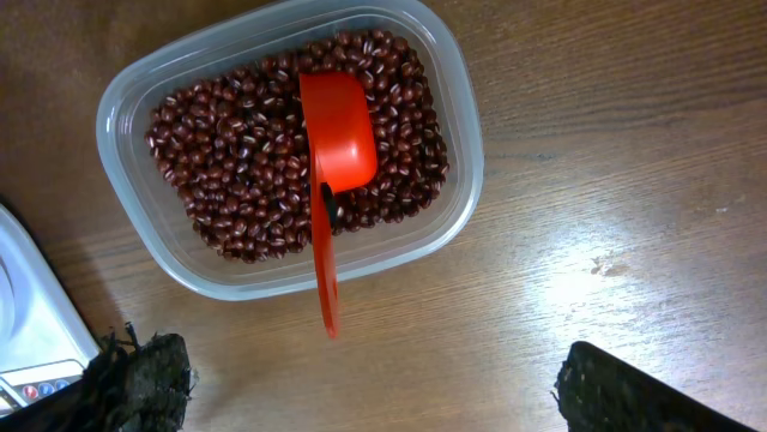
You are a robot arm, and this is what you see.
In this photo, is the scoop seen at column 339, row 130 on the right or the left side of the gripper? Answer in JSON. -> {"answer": "left"}
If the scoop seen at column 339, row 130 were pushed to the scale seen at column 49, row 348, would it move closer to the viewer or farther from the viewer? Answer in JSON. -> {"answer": "farther"}
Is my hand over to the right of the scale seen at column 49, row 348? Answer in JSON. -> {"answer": true}
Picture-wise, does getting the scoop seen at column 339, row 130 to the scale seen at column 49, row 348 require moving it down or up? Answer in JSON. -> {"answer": "down"}
